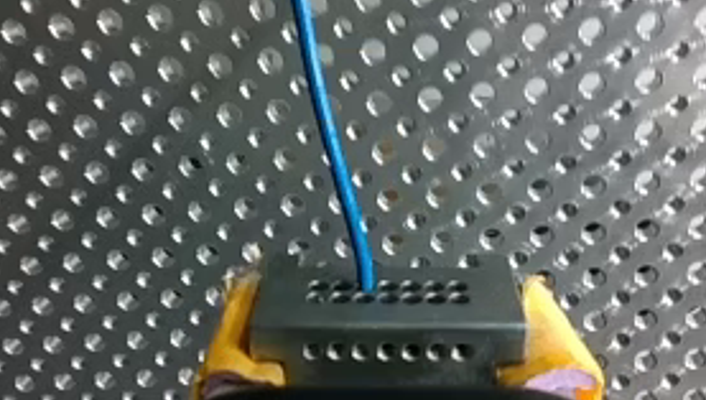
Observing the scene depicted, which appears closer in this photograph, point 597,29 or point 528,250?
point 597,29

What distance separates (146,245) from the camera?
1.087ft

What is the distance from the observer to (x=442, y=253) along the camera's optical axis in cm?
31.5

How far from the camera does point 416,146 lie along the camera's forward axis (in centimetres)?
30.1

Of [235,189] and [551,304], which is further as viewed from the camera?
[235,189]

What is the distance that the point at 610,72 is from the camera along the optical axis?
28.1 cm

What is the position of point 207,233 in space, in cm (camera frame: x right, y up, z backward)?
(-6.1, -1.4, -32.5)

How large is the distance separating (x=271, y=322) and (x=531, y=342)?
4.0 centimetres

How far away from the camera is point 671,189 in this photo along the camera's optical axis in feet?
0.963

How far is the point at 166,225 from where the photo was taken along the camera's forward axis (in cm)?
32.7

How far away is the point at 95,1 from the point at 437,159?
14.4 centimetres

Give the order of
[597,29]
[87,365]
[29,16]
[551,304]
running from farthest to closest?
[87,365], [29,16], [597,29], [551,304]

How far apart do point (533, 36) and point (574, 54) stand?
0.054ft

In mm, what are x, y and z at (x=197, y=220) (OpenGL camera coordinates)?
(-65, -9, -324)

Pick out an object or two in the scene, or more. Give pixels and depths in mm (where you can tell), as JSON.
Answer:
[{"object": "black connector", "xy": [383, 309], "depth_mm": 116}, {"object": "thin blue cable", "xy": [322, 92]}]

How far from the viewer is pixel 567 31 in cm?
27.8

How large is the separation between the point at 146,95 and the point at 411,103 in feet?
0.348

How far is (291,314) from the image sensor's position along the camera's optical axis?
11.6cm
